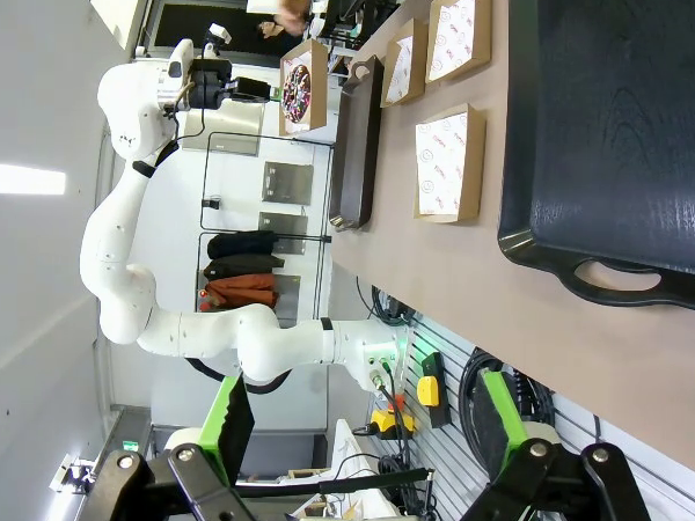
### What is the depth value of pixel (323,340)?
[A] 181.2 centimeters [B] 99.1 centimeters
B

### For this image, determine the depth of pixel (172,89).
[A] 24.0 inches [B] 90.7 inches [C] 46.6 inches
A

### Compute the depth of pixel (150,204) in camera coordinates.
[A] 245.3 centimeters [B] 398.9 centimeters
B

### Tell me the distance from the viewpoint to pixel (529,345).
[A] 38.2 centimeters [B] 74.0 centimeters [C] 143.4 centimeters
A

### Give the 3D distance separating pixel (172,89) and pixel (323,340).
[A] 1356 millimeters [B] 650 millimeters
B

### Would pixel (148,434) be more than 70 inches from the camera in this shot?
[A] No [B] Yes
B

